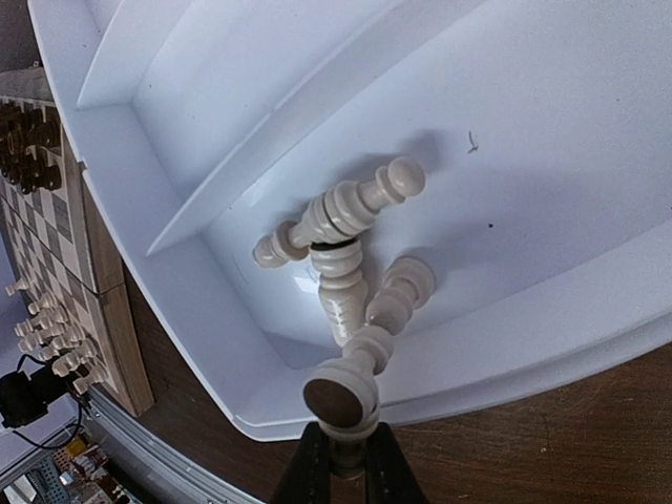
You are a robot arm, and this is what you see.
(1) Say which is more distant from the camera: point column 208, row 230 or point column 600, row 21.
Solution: Point column 208, row 230.
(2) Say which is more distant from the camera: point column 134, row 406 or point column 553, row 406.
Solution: Point column 134, row 406.
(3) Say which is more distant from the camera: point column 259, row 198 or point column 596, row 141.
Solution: Point column 259, row 198.
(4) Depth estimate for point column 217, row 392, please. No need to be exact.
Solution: 13 centimeters.
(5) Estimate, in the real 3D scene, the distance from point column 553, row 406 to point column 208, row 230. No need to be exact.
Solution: 16 centimeters.
